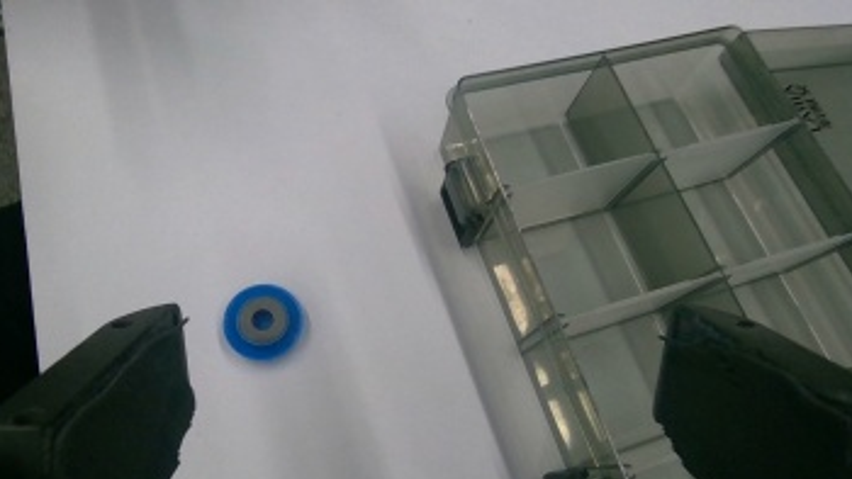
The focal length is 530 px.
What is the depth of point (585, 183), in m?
0.195
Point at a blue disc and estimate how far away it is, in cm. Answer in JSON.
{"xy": [261, 312], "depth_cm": 19.6}
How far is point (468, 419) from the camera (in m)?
0.197
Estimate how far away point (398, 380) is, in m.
0.199
